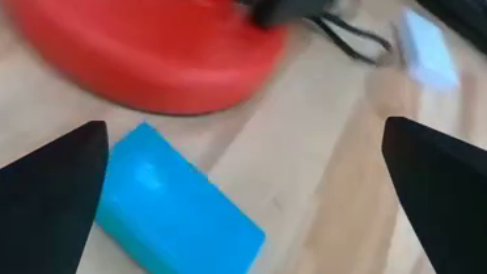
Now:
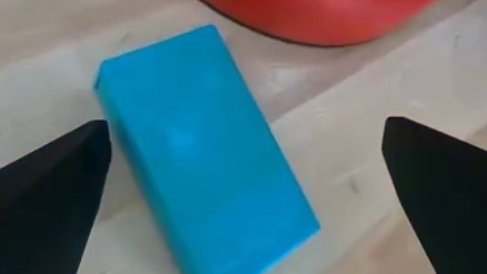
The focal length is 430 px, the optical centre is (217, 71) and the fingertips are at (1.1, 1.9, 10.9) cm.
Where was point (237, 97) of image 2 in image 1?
[178, 165]
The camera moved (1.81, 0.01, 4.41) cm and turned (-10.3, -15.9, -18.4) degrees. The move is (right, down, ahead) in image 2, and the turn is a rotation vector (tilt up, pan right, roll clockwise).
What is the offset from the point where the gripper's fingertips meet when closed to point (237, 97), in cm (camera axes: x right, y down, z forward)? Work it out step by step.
Same point in image 1: (178, 165)
Lens distortion: small
Without the rotation = (178, 165) rotated by (10.3, 15.9, 18.4) degrees = (281, 90)
Disparity in x = 281 - 237 = 44 px
Pixels from centre = 281 - 217 = 64 px
Depth = (focal length · move right - pixels from centre · move ahead) / disparity = (430 · 1.81 - 64 · 4.41) / 44 = (778.3 - 282.24) / 44 = 496.06 / 44 = 11.3 cm
Right of the camera = (x - centre x) · depth / focal length = (237 - 217) · 11.3 / 430 = 0.5 cm
Down from the camera = (y - centre y) · depth / focal length = (97 - 71) · 11.3 / 430 = 0.7 cm
Offset = (right, down, depth) - fingertips = (0.5, 0.7, 11.3) - (1.1, 1.9, 10.9) = (-0.6, -1.2, 0.4) cm
Would closing now pinch that exact spot? maybe
